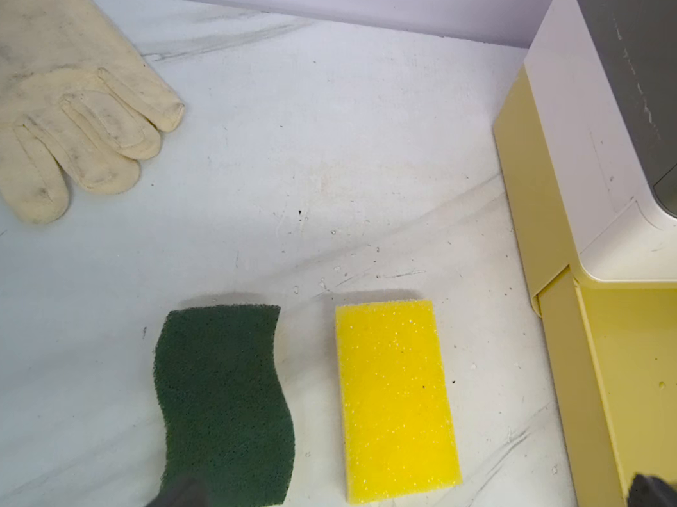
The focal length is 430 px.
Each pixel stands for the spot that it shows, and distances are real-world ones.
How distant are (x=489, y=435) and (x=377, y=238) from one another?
16.1cm

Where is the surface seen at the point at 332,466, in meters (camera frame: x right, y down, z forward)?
(-0.002, 0.124, 0.275)

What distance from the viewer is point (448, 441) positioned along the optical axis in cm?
26.5

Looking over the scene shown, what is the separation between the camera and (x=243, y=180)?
1.195 ft

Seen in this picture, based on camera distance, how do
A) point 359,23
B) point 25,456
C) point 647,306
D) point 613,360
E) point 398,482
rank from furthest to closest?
point 359,23 > point 647,306 > point 613,360 > point 25,456 > point 398,482

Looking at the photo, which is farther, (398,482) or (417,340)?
(417,340)

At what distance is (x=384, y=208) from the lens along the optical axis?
36.1 cm

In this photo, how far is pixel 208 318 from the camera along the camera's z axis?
291mm

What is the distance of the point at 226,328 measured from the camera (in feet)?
0.947

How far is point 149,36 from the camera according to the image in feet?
1.395

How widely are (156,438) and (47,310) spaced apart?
10.6cm

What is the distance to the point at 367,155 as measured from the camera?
384 millimetres

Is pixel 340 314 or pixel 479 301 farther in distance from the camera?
pixel 479 301

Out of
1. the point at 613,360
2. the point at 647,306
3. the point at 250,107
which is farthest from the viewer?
the point at 250,107

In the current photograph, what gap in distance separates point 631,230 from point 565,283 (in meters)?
0.071

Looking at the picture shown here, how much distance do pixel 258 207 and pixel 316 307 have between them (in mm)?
90

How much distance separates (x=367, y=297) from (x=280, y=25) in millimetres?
281

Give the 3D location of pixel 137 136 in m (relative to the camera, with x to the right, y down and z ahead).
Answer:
(-0.146, -0.083, 0.364)

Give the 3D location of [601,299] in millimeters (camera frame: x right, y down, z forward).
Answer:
(218, 36, 326)

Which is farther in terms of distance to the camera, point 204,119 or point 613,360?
point 204,119

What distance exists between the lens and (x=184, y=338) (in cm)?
28.6

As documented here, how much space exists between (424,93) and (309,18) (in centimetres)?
14.0

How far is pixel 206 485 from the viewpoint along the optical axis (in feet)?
0.821
